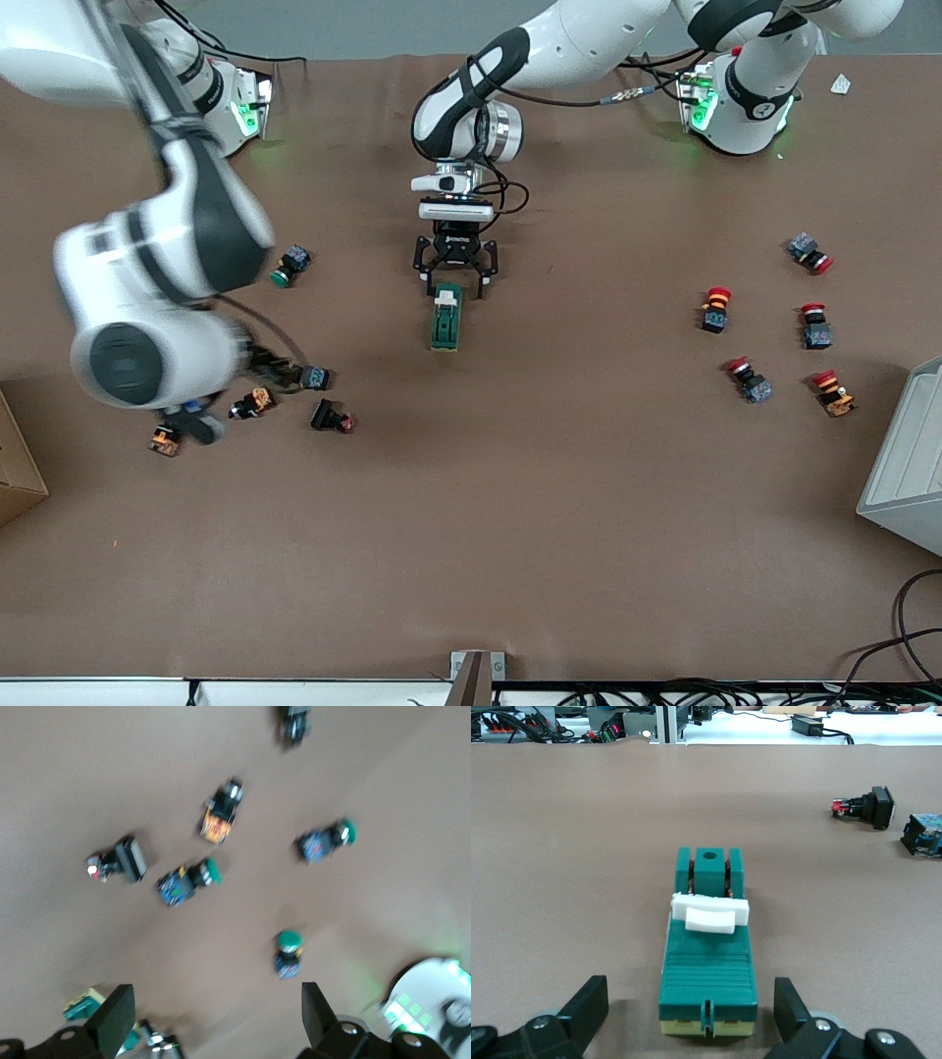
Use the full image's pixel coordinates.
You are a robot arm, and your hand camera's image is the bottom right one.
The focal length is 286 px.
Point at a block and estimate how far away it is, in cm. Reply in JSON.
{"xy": [708, 959], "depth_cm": 13.8}
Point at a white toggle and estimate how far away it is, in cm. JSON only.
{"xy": [711, 913], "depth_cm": 13.9}
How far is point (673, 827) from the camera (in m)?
0.316
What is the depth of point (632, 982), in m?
0.163
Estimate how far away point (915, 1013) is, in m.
0.150
